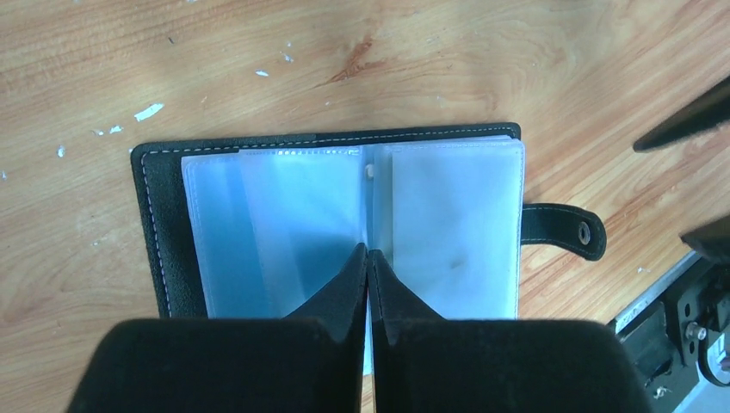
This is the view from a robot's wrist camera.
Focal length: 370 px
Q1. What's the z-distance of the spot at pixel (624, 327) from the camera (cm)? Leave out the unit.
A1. 25.0

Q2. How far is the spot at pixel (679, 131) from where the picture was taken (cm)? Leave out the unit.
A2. 8.1

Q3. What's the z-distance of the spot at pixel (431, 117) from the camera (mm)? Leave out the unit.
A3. 160

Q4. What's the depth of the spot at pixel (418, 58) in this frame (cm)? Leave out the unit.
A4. 15.3

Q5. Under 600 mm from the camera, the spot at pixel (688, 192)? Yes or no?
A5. yes

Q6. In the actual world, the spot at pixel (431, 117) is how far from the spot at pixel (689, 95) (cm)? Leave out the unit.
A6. 20.0

